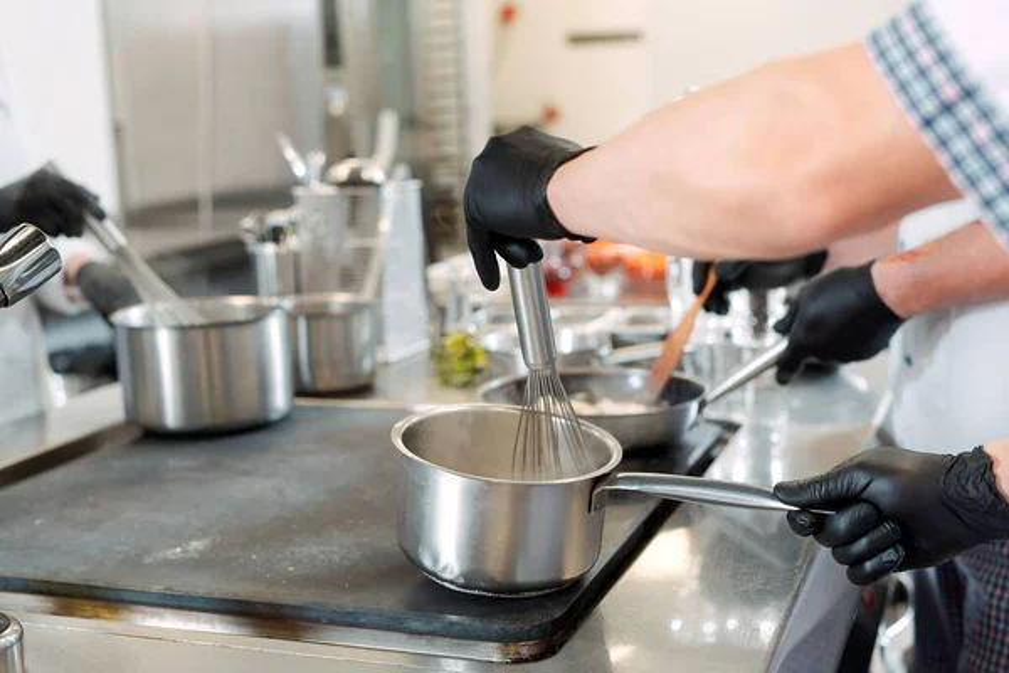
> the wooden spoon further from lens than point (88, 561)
yes
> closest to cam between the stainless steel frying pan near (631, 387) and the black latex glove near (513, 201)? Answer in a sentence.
The stainless steel frying pan near (631, 387) and the black latex glove near (513, 201) differ in depth, and the closer of them is the black latex glove.
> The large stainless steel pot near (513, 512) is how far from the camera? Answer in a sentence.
The distance between the lens and the large stainless steel pot near (513, 512) is 1.22 m.
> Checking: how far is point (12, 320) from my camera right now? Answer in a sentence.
Looking through the camera, point (12, 320) is about 1.91 m away.
